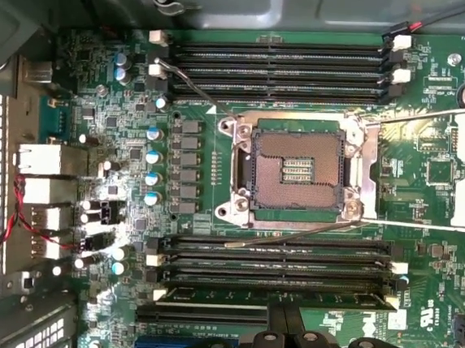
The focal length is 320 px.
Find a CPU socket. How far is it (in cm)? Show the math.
Location: (297, 169)
Endpoints: (252, 169), (342, 172)
Size in pixels = √((342 - 252)² + (172 - 169)²) = 90 px
Actual size ≈ 5.8 cm
Distance = focal length · actual size / size in pixels = 320 · 5.8 / 90 = 20.6 cm
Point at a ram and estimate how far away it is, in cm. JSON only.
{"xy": [204, 300], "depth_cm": 18.3}
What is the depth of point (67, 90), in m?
0.203
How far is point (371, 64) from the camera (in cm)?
20.3
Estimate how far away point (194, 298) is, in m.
0.185
